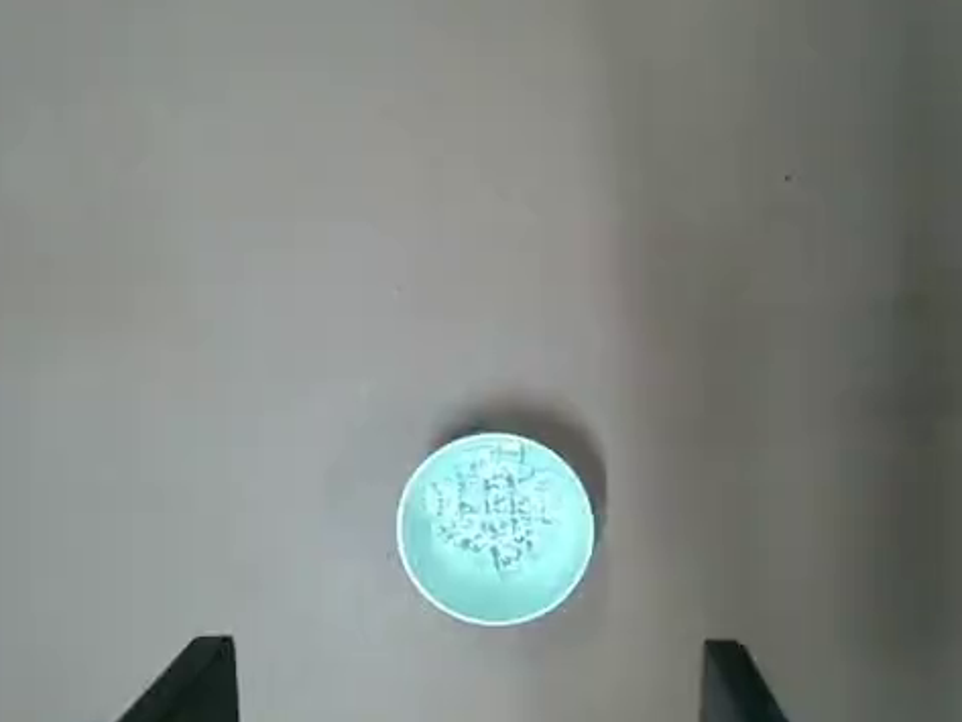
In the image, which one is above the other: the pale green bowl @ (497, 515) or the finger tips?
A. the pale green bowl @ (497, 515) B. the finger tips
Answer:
A
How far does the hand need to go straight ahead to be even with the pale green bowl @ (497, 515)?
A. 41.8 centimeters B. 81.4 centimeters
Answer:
A
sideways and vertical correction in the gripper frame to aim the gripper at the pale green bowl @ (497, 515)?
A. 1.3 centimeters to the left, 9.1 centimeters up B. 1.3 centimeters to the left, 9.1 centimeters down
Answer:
B
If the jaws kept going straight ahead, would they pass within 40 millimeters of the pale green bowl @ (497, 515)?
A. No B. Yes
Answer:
A
